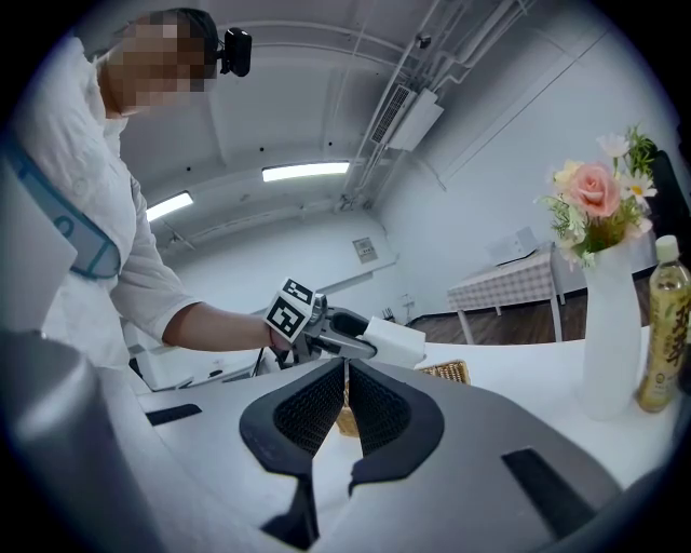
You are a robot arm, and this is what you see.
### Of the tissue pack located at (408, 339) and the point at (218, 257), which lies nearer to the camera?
The tissue pack located at (408, 339)

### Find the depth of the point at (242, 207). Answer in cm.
254.7 cm

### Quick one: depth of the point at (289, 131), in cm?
173.7 cm

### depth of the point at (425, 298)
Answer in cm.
321.1 cm

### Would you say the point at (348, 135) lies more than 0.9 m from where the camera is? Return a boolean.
True

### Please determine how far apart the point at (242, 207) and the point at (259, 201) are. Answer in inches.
13.3 in

